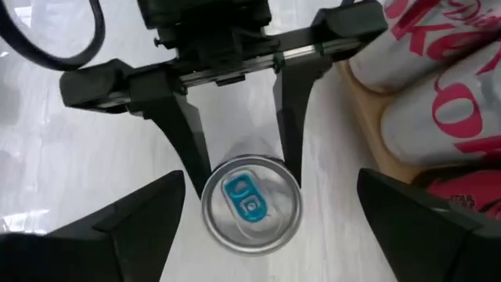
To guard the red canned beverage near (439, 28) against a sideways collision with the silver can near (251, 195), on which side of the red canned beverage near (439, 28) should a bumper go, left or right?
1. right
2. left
2

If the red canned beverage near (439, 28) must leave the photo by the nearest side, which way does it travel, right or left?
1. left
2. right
2

